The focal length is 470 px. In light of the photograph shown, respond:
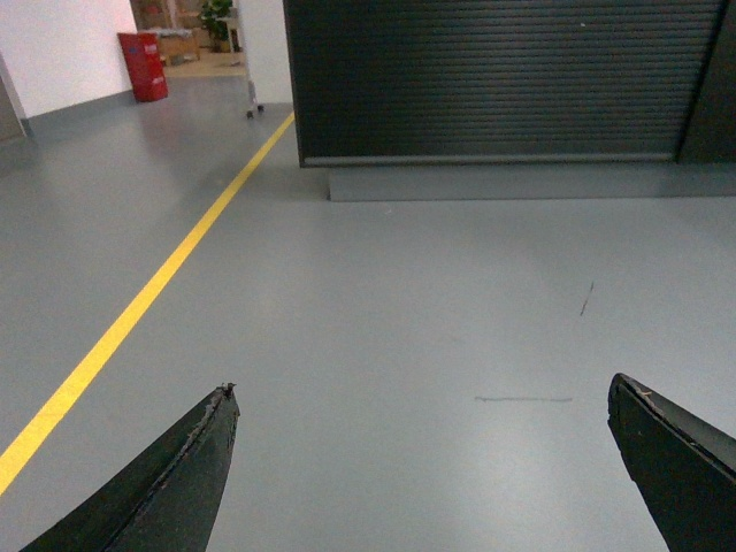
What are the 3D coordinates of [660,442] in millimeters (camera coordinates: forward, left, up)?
(82, -51, -28)

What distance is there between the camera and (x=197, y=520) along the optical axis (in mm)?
82

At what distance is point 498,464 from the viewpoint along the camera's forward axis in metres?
0.746

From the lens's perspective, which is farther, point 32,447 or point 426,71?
point 426,71

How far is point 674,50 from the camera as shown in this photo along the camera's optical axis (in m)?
1.419

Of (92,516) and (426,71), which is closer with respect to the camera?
(92,516)

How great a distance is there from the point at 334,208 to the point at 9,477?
118.2 centimetres

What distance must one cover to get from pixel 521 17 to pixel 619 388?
1567mm

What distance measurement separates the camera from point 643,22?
54.51 inches

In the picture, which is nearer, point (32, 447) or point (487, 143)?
point (32, 447)

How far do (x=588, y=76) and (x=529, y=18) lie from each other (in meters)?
0.263

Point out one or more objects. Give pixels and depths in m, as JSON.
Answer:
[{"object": "checkout", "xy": [495, 81], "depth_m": 1.457}]

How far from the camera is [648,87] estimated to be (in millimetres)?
1470

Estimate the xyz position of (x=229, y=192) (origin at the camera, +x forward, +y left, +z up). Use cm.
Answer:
(182.6, 59.2, 36.7)

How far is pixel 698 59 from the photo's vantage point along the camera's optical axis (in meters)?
1.431

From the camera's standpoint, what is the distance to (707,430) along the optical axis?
3.11 inches

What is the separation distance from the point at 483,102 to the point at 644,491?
1561 mm

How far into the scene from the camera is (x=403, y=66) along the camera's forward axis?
1.437 meters
